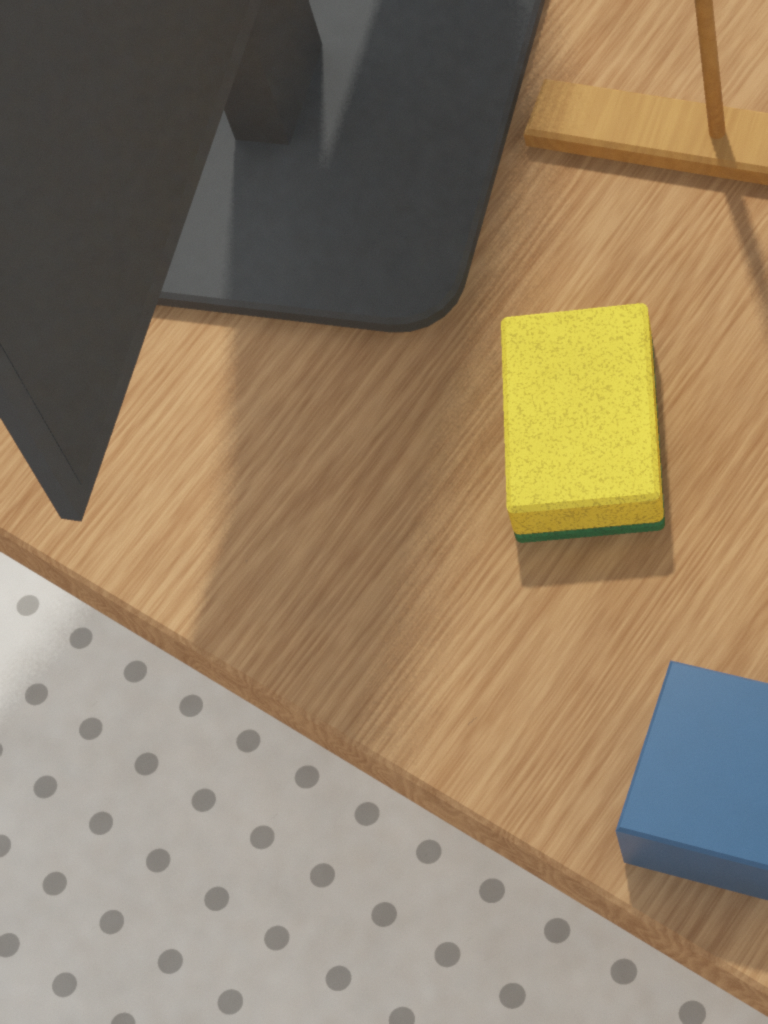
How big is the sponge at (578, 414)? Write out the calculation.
Actual size ~ 9.2 cm
Edge pixels: (572, 310), (587, 536)
Apparent size = sqrt((587 - 572)**2 + (536 - 310)**2) = 226 px
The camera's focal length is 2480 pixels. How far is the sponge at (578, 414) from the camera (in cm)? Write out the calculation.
Depth = focal length * actual size / apparent size = 2480 * 9.2 / 226 = 101.0 cm
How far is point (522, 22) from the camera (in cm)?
107.3
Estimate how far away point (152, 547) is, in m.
0.989
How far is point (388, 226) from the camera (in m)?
1.033
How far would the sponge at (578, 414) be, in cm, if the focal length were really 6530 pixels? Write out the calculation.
Depth = focal length * actual size / apparent size = 6530 * 9.2 / 226 = 265.8 cm
